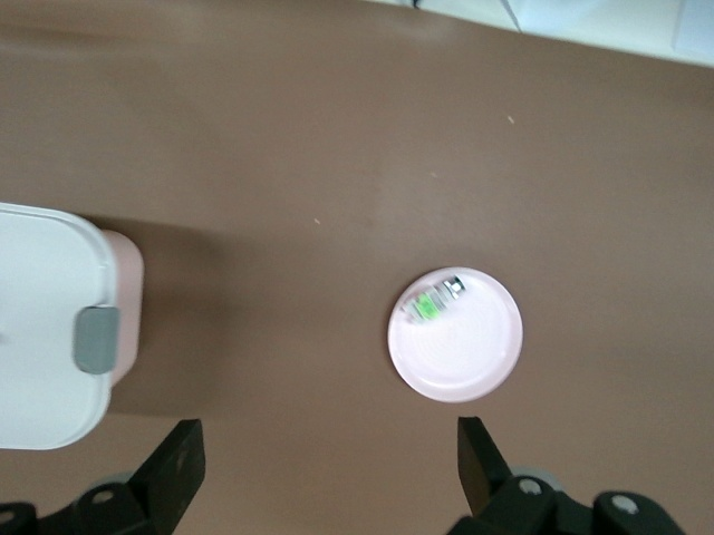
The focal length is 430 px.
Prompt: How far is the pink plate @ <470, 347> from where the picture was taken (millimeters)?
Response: 604 millimeters

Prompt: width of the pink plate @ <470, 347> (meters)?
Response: 0.19 meters

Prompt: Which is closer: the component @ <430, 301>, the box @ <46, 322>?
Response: the box

